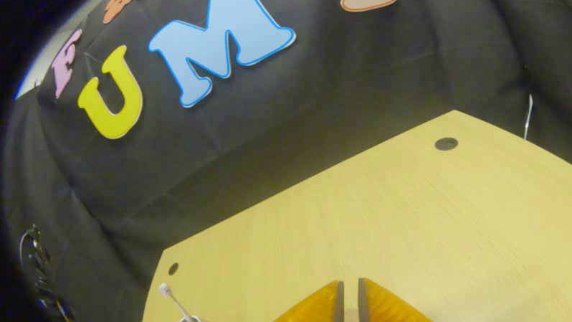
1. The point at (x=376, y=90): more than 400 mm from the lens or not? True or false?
True
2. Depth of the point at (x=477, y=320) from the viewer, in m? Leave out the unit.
0.125
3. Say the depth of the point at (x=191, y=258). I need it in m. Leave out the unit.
0.610
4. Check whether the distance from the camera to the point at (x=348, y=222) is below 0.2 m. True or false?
False
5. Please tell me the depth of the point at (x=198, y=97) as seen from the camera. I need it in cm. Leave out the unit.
56.6
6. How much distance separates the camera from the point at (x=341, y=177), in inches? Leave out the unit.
22.1
